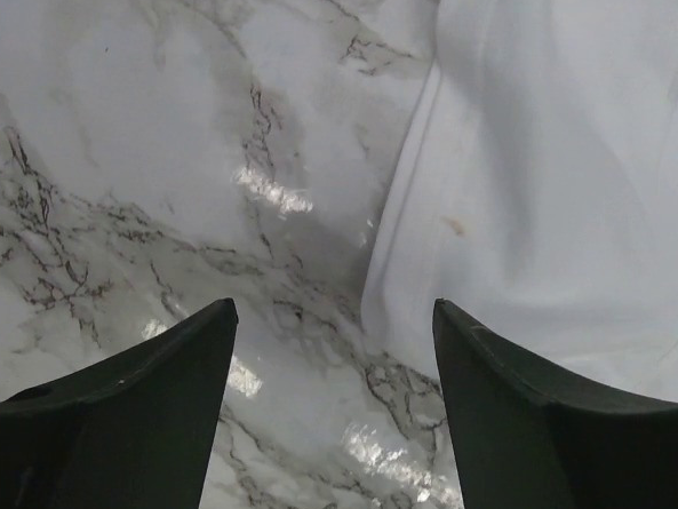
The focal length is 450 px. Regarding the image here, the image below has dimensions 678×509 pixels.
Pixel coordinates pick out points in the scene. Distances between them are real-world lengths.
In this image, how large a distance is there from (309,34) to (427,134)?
0.066 meters

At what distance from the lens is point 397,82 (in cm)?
19.5

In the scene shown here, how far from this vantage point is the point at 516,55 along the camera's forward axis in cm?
19.5

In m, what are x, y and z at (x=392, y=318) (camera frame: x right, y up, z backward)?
(0.024, -0.029, -0.201)

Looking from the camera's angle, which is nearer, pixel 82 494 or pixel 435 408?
pixel 82 494

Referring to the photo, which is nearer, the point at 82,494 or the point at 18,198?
the point at 82,494

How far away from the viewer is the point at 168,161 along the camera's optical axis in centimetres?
19.4

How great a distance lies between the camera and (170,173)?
0.194 metres

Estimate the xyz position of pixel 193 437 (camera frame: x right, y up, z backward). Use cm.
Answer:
(-3.6, -4.5, -11.1)

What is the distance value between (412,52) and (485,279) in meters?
0.106

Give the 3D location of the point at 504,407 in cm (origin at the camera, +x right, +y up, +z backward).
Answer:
(3.0, -2.8, -8.1)

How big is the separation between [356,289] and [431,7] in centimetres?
12.8

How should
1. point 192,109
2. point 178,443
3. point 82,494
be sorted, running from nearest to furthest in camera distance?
1. point 82,494
2. point 178,443
3. point 192,109

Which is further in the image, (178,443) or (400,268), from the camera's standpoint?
(400,268)

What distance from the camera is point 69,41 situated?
7.45 inches

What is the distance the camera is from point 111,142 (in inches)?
7.57

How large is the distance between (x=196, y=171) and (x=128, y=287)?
0.059m

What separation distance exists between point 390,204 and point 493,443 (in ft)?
0.412

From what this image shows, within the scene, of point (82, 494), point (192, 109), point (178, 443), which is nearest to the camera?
point (82, 494)

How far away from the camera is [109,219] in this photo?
0.194 meters

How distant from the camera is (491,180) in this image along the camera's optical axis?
0.198m

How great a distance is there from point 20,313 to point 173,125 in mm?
105

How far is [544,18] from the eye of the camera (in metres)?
0.195
